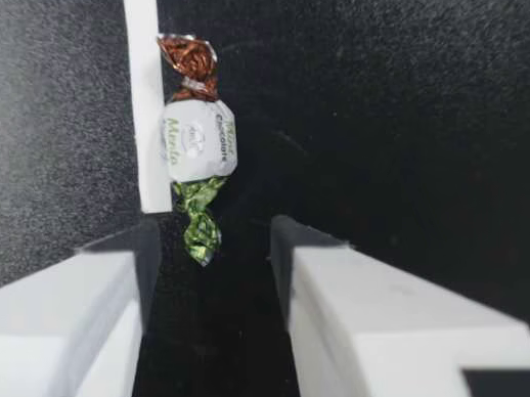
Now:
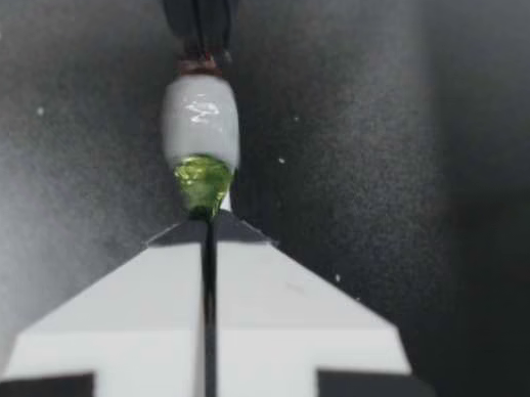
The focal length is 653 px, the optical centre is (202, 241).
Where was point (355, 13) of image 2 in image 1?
out of view
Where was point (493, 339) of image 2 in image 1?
out of view
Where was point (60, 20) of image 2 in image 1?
out of view
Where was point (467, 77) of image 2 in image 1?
out of view
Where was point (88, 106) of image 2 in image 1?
out of view
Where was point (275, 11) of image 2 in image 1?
out of view
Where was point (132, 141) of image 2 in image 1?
out of view
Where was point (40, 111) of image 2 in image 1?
out of view
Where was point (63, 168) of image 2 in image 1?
out of view
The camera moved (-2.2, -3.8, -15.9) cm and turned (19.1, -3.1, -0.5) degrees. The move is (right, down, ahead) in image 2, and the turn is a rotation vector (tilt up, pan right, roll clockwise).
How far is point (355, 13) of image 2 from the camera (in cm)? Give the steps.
In image 1: out of view, so can't triangulate
Depth by eye ≈ 38.0 cm
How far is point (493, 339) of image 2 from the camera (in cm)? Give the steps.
In image 1: out of view, so can't triangulate
Depth by eye ≈ 32.7 cm
